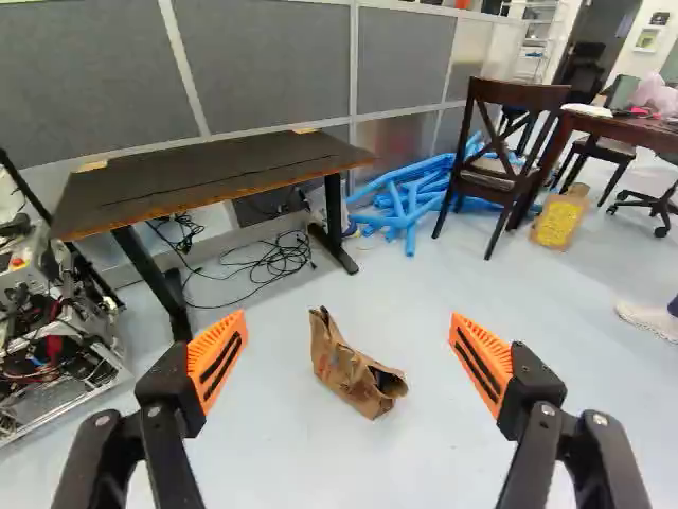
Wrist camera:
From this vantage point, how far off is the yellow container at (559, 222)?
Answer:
158.1 cm
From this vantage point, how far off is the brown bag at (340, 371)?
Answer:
86.1 cm
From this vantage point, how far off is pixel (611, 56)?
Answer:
431.1 cm
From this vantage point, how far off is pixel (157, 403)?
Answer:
10.4 cm
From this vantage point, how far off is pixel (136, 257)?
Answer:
91.5 cm
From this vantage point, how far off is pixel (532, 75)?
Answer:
549.1 cm
